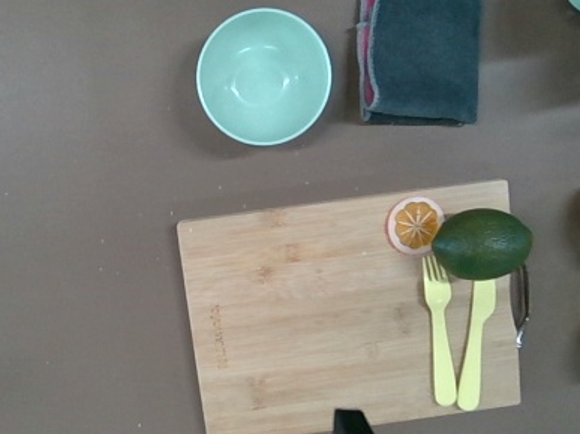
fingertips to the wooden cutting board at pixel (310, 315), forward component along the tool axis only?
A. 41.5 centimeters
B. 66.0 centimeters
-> A
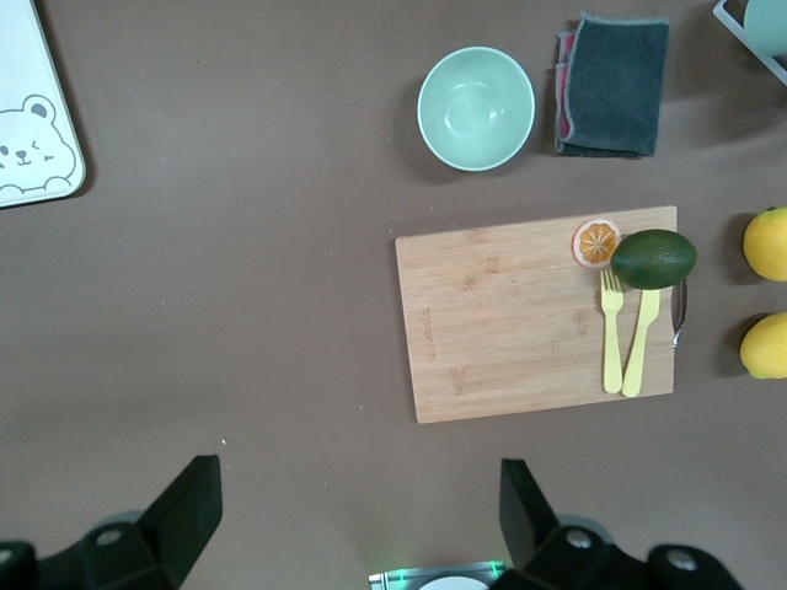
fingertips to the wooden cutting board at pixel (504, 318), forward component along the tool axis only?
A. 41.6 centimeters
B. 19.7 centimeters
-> A
